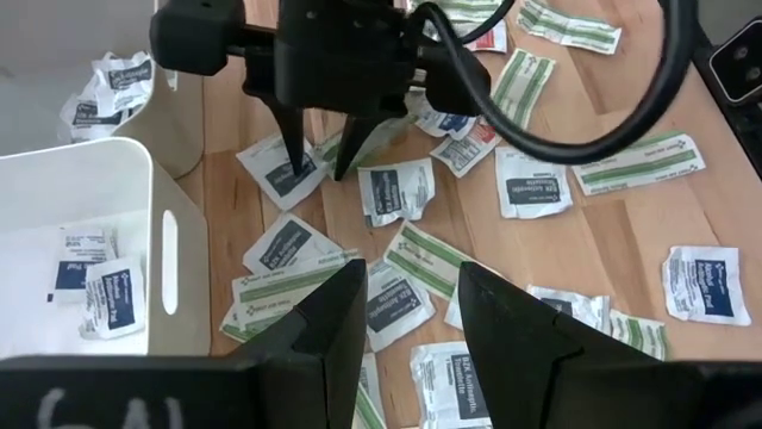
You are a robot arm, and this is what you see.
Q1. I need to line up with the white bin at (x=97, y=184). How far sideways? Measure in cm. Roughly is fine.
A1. left by 19

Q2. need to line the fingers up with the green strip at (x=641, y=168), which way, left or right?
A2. right

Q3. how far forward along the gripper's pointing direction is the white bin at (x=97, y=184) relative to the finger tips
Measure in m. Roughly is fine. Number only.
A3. 0.14

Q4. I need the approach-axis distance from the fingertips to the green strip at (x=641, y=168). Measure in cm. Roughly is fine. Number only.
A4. 18

